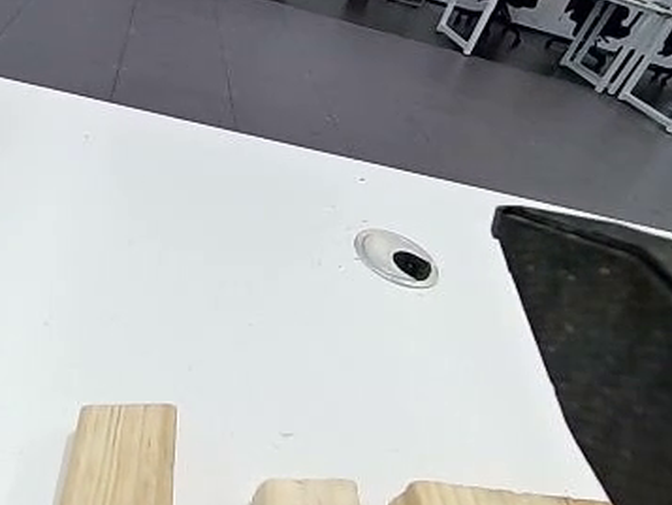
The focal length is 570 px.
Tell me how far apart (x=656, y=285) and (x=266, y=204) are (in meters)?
0.359

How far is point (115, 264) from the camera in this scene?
0.306m

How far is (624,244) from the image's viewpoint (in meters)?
0.073

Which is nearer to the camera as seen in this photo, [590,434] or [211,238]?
[590,434]

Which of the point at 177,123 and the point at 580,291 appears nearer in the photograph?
the point at 580,291

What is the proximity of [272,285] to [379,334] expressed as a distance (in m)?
0.069

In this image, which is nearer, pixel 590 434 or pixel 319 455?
pixel 590 434

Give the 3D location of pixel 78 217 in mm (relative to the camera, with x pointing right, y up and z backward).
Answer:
(-154, 21, -325)

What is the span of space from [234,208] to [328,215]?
0.077 metres

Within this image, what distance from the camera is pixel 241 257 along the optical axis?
352mm

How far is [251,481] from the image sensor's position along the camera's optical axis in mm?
235

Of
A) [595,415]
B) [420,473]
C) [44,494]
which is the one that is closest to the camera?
[595,415]

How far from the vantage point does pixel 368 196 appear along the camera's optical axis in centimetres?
48.6

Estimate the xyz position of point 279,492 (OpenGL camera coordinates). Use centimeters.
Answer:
(-2.1, -8.8, -21.6)

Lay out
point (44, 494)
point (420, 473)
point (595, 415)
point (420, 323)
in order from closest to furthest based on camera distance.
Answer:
point (595, 415) → point (44, 494) → point (420, 473) → point (420, 323)

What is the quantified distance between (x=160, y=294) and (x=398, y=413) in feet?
0.452

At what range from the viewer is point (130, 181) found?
1.230 feet

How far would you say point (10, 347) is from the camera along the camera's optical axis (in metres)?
0.239

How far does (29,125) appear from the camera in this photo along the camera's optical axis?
385 millimetres

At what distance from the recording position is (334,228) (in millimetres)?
422

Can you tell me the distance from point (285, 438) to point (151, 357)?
0.073m

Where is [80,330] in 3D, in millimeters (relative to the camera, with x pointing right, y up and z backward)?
(-122, -37, -261)

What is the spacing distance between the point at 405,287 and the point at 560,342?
1.015 ft
